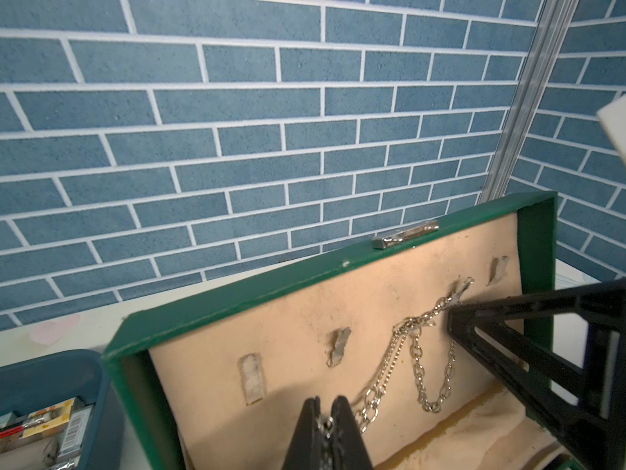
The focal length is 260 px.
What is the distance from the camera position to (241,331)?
0.09 meters

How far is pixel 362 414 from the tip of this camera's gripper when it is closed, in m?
0.04

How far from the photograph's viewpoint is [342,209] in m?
0.49

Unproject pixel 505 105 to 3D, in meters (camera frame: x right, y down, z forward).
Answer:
(0.381, -0.238, 0.515)

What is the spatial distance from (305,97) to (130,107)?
0.690 feet

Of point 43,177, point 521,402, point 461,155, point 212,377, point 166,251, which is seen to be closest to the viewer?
point 212,377

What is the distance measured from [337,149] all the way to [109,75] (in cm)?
28.9

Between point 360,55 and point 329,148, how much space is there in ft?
0.40

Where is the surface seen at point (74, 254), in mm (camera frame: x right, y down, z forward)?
(-308, 24, 356)

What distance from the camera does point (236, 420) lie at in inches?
3.54

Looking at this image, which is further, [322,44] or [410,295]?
[322,44]

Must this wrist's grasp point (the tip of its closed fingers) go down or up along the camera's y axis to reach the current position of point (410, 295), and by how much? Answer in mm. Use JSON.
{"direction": "up", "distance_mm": 28}

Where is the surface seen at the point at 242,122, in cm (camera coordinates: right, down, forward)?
(-9.3, -13.9, 36.5)

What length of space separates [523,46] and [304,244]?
1.687 feet

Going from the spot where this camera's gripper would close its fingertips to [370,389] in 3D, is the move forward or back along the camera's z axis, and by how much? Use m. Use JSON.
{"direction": "forward", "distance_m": 0.030}

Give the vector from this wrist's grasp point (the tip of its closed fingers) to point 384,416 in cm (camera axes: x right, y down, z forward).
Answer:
(3.1, 2.9, 3.3)

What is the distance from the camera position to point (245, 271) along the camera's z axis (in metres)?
0.47

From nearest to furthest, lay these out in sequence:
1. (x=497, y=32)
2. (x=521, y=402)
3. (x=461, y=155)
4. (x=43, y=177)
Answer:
(x=521, y=402) → (x=43, y=177) → (x=497, y=32) → (x=461, y=155)

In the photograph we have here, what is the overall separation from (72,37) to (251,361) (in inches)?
13.98

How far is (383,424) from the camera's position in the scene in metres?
0.12

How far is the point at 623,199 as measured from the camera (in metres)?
0.40

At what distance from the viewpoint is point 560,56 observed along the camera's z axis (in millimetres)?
456

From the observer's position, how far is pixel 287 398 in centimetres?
10.0

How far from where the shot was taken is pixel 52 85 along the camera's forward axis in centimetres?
28.4

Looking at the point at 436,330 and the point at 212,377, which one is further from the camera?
the point at 436,330

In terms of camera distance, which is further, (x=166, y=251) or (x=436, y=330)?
(x=166, y=251)

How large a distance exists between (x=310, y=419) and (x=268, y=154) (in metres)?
0.36
